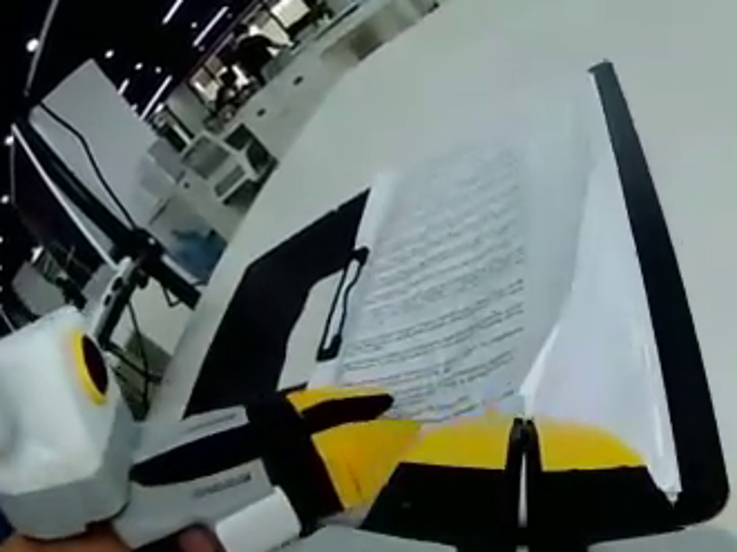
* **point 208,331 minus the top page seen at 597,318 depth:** 41.6 centimeters
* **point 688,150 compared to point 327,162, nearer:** Point 688,150
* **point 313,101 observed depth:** 262.1 centimeters
